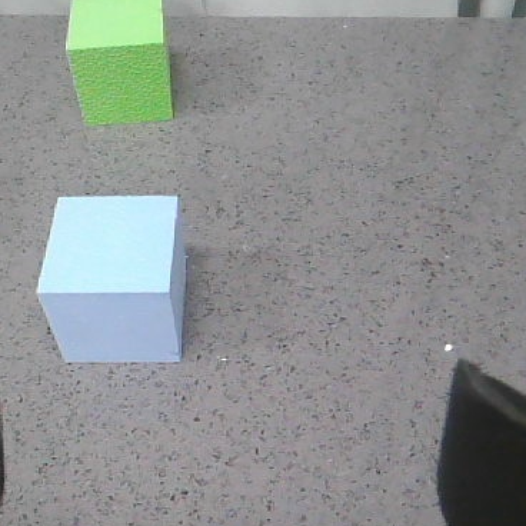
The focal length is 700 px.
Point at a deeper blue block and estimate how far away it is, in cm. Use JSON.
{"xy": [113, 276], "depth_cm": 31.6}
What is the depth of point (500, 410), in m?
0.091
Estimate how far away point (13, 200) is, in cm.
43.8
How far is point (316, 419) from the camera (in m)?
0.333
